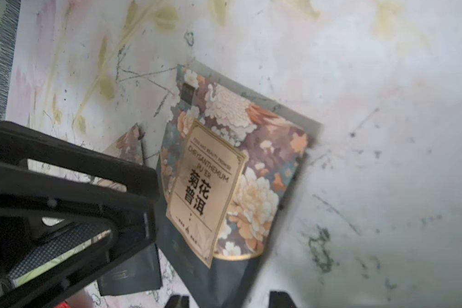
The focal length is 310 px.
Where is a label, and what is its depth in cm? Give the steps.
Location: (212, 162)
Opposite edges: (185, 240), (220, 137)
Size in pixels = √((220 − 185)² + (240 − 137)²) = 109 px
Real size ≈ 5.0 cm
Depth = focal length × real size ÷ size in pixels = 310 × 5.0 ÷ 109 = 14.2 cm
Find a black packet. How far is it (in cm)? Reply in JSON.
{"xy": [218, 286], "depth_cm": 13.1}
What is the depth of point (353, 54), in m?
0.098
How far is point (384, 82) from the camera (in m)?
0.090
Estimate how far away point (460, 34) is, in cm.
7.8
